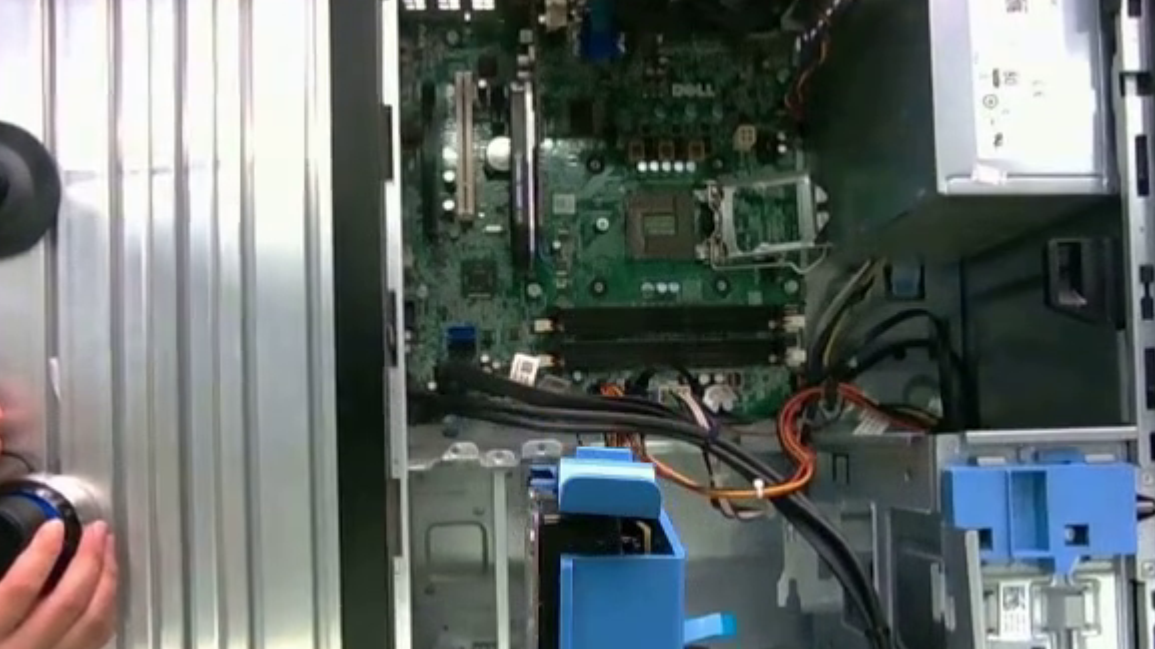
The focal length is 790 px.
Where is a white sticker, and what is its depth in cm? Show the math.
Pixel: (1017, 19)
Edge pixels: (974, 74), (1068, 68)
Size in pixels = √((1068 - 974)² + (74 - 68)²) = 94 px
Actual size ≈ 4.3 cm
Distance = focal length × actual size / size in pixels = 790 × 4.3 / 94 = 36.1 cm
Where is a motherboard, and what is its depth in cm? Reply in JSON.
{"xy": [613, 209], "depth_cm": 47.6}
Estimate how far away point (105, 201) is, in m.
0.478
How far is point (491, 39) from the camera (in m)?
0.475
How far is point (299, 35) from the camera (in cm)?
48.5
